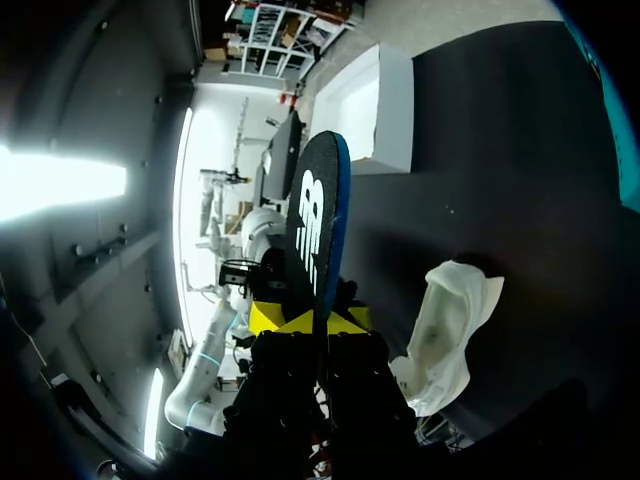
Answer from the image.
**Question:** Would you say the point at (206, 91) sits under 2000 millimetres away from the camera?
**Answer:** No.

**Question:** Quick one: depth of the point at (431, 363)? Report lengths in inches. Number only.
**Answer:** 8.0

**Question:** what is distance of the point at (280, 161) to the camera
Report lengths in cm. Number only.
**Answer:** 163.5

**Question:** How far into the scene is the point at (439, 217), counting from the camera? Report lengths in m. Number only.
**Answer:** 0.322

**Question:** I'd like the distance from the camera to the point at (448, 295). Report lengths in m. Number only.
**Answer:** 0.239

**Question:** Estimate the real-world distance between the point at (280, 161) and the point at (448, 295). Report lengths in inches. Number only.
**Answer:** 64.4

